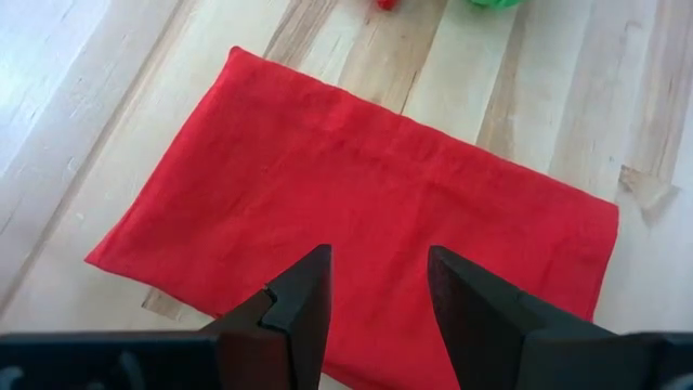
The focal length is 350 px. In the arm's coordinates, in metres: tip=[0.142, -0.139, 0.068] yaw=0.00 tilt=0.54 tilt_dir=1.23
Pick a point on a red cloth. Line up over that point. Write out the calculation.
Red cloth: pixel (297, 168)
Going straight down, the gripper lands at: (341, 257)
Error right in the image ≈ -0.024 m
Error up in the image ≈ 0.047 m
Image right, in the arm's axes = (cos(yaw), sin(yaw)) = (cos(0.00), sin(0.00)) = (1.000, 0.000)
Image up, in the arm's axes = (-sin(yaw), cos(yaw)) = (0.000, 1.000)
Move = error right × image right + error up × image up = -0.024 × (1.000, 0.000) + 0.047 × (0.000, 1.000) = (-0.024, 0.047) m
New position = tip + move = (0.142, -0.139) + (-0.024, 0.047) = (0.118, -0.092) m
Length of the move = √((-0.024)² + 0.047²) = 0.053 m
Lined up before moving (within 0.02 m)? 0.053 ≥ 0.02, so no
